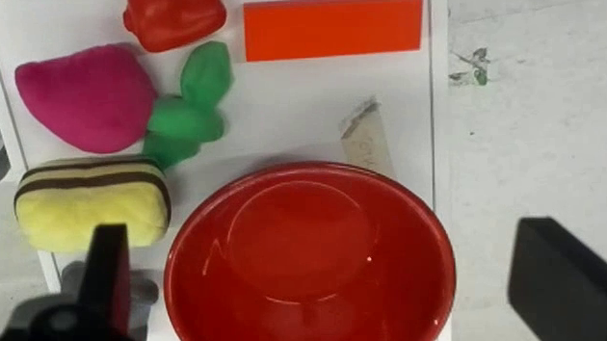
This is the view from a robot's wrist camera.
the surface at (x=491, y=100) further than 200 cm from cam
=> No.
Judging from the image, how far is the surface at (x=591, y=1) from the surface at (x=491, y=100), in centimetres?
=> Looks like 21.6 cm.
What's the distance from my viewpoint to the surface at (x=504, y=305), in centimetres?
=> Maybe 151.3 cm.
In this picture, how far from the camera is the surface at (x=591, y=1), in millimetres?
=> Roughly 1239 mm from the viewpoint.
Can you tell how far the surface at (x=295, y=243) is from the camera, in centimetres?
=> About 44.0 cm from the camera.
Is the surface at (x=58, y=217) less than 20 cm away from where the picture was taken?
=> No.
